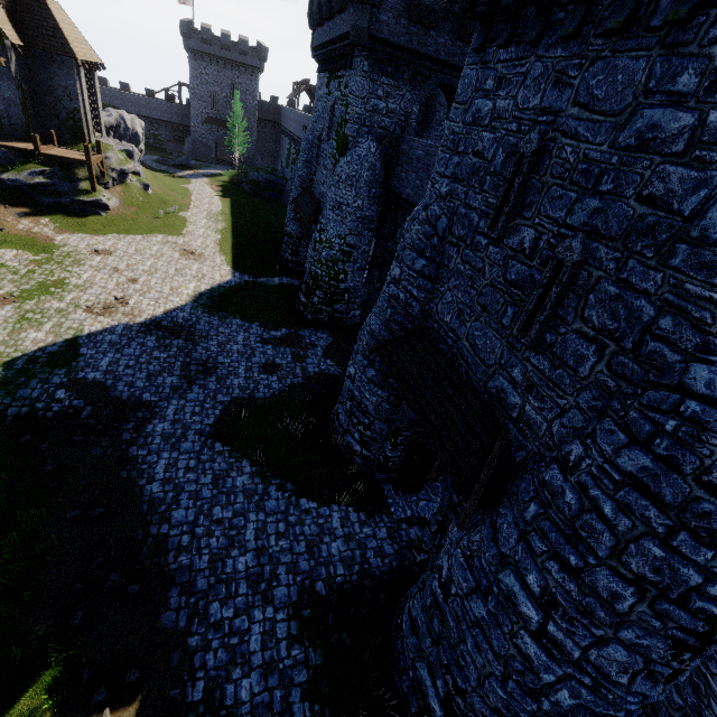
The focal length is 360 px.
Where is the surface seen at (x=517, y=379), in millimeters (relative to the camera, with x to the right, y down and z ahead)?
(3297, 431, 7457)

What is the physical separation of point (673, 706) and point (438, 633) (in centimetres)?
435

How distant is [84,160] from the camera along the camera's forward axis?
26.2m

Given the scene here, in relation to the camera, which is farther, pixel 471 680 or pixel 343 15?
pixel 343 15

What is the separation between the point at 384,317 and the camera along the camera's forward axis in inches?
472

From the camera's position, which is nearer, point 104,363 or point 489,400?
point 489,400

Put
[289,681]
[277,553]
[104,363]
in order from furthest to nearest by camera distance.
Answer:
[104,363] → [277,553] → [289,681]

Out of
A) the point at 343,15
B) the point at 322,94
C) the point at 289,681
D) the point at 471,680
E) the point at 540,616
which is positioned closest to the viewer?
the point at 540,616

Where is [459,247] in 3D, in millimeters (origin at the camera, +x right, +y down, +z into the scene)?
(2638, -2900, 9328)

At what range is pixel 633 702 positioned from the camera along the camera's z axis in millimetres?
5332

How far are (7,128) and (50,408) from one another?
26.8 m

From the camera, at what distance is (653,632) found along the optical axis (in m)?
4.94

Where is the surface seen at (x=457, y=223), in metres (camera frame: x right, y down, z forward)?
(2.61, -3.55, 9.44)

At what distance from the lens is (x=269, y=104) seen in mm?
59781

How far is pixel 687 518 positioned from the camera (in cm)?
441

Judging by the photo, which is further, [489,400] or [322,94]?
[322,94]

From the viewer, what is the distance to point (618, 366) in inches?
218

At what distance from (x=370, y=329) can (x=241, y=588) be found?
28.4 feet

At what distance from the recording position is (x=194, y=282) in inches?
907

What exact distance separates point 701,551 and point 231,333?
19340mm

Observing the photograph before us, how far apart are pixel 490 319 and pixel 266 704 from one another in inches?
395

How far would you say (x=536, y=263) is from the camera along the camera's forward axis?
7043 mm

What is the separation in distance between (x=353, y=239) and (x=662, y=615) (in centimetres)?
1935
